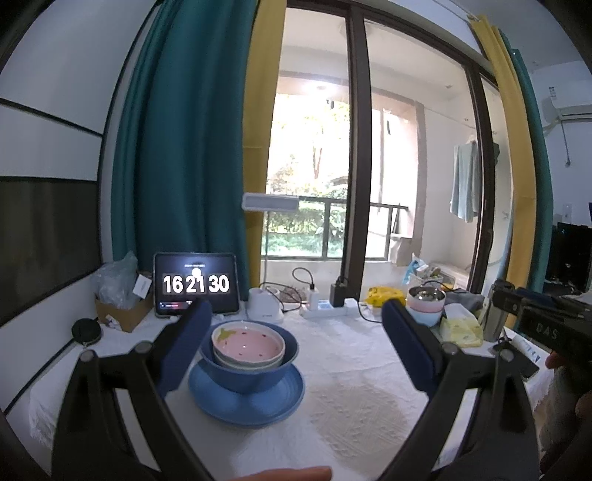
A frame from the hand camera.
Compare point (x=386, y=255) with the blue bowl at (x=244, y=376): which one is closer to the camera?

The blue bowl at (x=244, y=376).

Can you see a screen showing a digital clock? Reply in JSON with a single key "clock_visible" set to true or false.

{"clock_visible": true}

Checking: how far is the pink strawberry bowl at (x=246, y=342) from the blue bowl at (x=244, y=376) in mm?

113 millimeters.

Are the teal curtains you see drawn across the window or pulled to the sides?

pulled to the sides

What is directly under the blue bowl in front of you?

The blue bowl is on top of a blue plate.

What is the depth value of the blue plate at (x=246, y=405) in mm?

287 millimeters.

How far from the camera would you say the pink strawberry bowl at (x=246, y=342) is in mm?

375 millimeters.

